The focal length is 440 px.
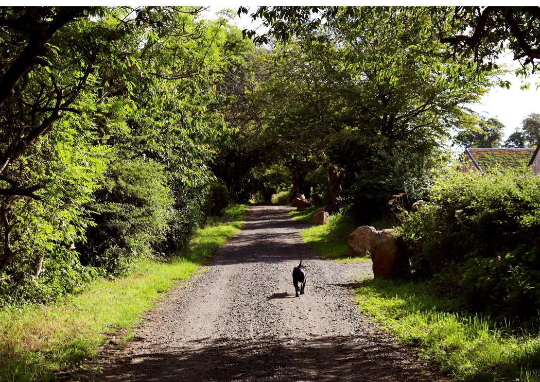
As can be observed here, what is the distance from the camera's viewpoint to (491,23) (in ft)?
20.0

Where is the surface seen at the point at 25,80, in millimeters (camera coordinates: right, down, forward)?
(-3279, -1474, 5842)

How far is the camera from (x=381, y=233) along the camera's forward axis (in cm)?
1019

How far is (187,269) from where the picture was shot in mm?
12276

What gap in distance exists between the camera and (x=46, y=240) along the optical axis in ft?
22.6

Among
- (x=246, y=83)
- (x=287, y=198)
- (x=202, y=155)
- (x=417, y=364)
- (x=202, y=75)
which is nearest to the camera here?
(x=417, y=364)

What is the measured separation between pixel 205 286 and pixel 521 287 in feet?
21.8

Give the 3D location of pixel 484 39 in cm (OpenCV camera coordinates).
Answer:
(321, -226, 665)

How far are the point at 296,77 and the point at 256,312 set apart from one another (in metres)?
12.3

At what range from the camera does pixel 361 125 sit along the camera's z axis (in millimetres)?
18176

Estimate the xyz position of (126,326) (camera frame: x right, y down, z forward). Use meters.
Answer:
(-2.27, 2.14, 6.87)

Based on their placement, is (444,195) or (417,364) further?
(444,195)

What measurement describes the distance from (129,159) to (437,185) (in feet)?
25.1

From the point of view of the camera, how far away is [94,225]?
775cm

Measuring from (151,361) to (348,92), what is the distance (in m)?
14.0

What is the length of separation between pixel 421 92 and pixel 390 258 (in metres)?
9.28

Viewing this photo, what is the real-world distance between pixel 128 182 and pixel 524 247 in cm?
868

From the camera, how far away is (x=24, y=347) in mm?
5546

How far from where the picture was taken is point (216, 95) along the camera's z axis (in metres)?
13.8

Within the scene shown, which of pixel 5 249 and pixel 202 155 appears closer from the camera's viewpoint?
pixel 5 249

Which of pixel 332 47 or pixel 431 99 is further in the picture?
pixel 431 99

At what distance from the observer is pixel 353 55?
26.1 feet

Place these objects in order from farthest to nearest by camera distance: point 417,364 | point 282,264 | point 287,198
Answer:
point 287,198 > point 282,264 > point 417,364
